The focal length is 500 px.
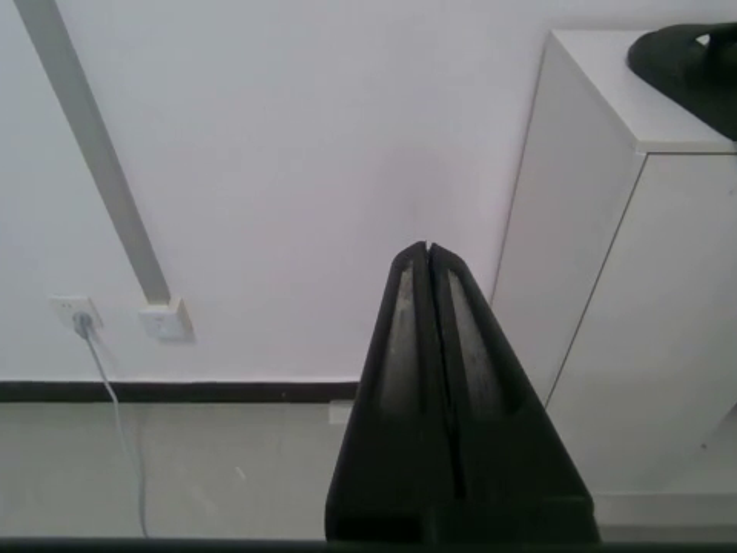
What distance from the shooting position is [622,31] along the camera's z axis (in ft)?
1.764

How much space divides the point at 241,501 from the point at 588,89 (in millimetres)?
821

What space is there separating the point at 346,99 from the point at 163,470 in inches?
28.77

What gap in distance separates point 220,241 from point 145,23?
292 mm

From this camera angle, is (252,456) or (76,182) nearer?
(76,182)

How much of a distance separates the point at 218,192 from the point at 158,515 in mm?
574

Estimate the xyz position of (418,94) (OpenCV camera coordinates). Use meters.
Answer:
(0.058, -0.213, 0.587)

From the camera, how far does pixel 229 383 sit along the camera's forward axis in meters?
0.955

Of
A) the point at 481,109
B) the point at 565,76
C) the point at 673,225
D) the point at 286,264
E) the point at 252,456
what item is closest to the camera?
the point at 673,225

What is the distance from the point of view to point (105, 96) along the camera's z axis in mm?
590

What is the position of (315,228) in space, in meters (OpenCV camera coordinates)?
(-0.076, -0.068, 0.715)

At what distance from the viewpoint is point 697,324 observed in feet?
1.530

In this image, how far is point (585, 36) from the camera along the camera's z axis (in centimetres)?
50.5

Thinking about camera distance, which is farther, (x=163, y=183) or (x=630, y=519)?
(x=630, y=519)

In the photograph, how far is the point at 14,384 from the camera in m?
0.960

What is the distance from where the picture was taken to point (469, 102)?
0.592 metres

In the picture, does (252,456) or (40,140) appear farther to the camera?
(252,456)

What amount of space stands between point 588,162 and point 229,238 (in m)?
0.496

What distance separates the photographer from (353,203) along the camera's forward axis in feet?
2.254

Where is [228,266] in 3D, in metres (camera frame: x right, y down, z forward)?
(-0.213, -0.015, 0.763)

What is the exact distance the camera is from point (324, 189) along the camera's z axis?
0.672 m

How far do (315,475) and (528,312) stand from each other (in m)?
0.520

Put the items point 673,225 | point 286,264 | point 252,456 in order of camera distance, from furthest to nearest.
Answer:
point 252,456, point 286,264, point 673,225
